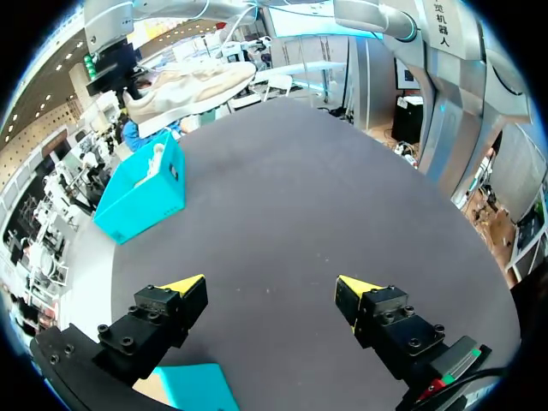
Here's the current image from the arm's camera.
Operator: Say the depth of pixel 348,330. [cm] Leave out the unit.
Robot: 22.2
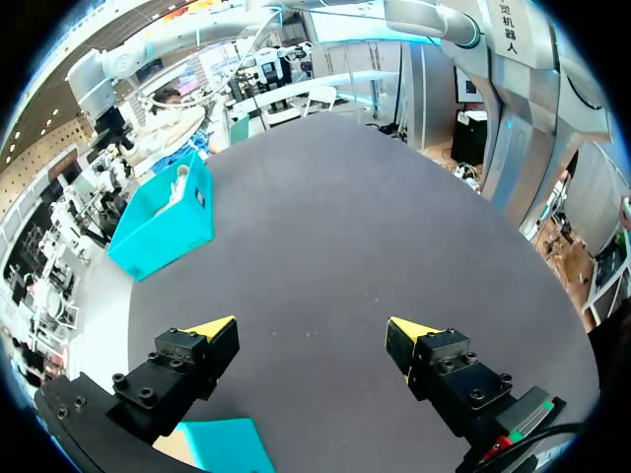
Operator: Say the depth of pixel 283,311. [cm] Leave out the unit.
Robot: 32.9
